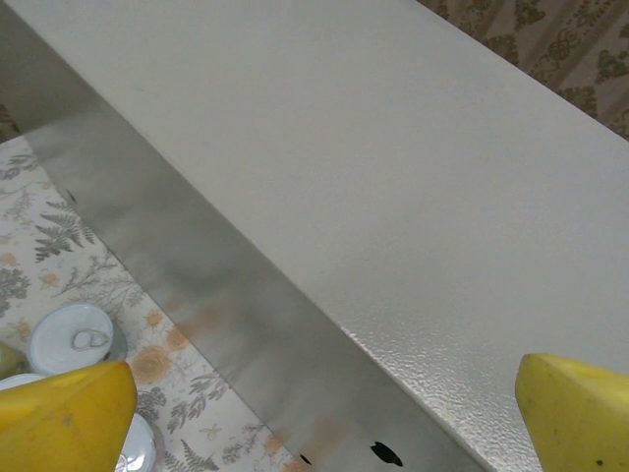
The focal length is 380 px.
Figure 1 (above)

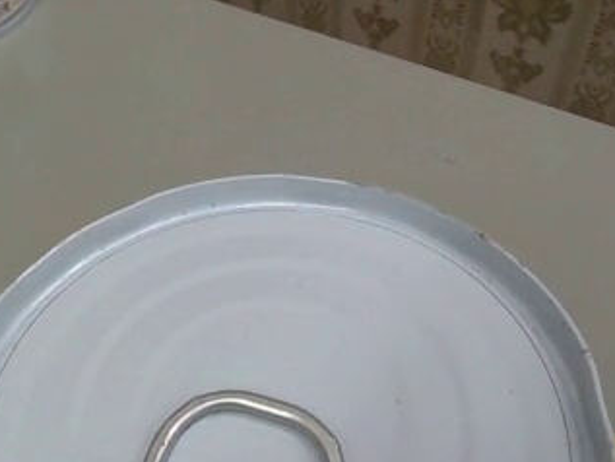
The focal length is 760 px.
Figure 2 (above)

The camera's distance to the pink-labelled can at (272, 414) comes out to 83 millimeters.
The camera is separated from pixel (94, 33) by 250 millimeters.
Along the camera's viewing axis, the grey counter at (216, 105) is 223 millimeters out.
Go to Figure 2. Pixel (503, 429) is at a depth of 84 millimeters.
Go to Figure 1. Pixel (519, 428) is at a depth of 124 millimeters.
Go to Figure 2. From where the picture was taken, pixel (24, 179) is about 200 millimeters away.
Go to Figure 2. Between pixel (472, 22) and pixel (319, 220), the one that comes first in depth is pixel (319, 220).
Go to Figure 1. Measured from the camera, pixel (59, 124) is 255 millimeters away.
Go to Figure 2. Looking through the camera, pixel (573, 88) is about 665 millimeters away.
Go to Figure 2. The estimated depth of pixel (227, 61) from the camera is 240 millimeters.
